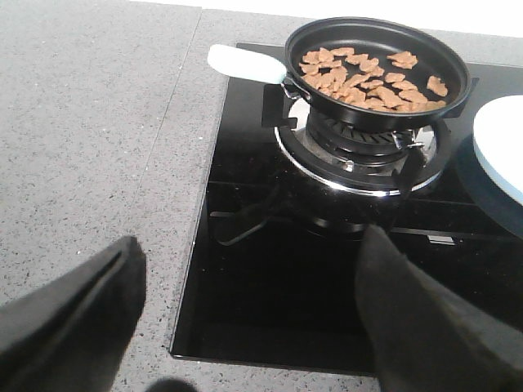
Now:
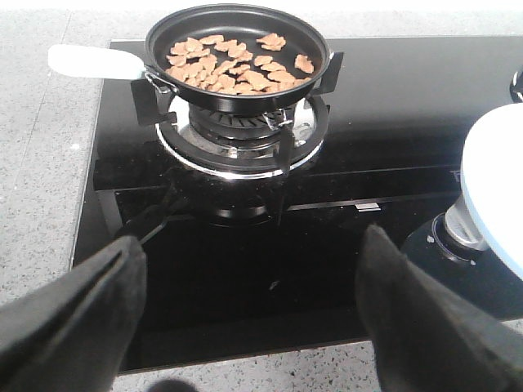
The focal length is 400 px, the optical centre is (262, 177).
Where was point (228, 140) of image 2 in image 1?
[345, 152]
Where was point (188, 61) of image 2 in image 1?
[320, 71]
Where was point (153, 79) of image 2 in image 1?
[285, 85]
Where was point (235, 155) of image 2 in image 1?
[351, 169]
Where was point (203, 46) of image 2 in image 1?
[334, 57]
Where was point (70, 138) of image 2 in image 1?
[196, 129]
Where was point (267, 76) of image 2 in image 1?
[398, 94]
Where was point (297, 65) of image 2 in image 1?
[429, 86]
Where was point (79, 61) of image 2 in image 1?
[234, 62]
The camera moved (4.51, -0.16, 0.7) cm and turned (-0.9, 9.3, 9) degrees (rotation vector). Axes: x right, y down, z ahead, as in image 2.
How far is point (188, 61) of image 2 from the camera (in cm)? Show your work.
Match in image 1: (320, 71)
Lens distortion: small
With the camera's turn undone = (320, 71) rotated by (0.9, -9.3, -9) degrees = (237, 62)
Parallax in x = 237 - 188 = 49 px
Pixels from centre = 237 - 262 = -25 px
Depth = (focal length * move right - pixels from centre * move ahead) / parallax = (400 * 4.51 - (-25) * 0.7) / 49 = (1804 - (-17.5)) / 49 = 1821.5 / 49 = 37.2 cm
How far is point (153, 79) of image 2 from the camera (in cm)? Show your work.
Match in image 1: (285, 85)
Lens distortion: small
With the camera's turn undone = (285, 85) rotated by (0.9, -9.3, -9) degrees = (205, 80)
Parallax in x = 205 - 153 = 52 px
Pixels from centre = 205 - 262 = -57 px
Depth = (focal length * move right - pixels from centre * move ahead) / parallax = (400 * 4.51 - (-57) * 0.7) / 52 = (1804 - (-39.9)) / 52 = 1843.9 / 52 = 35.5 cm
